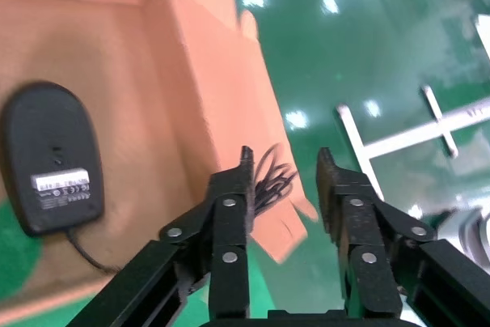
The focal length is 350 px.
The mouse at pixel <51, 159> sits 10.3 inches from the camera.
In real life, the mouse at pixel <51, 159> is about 4.6 inches long.
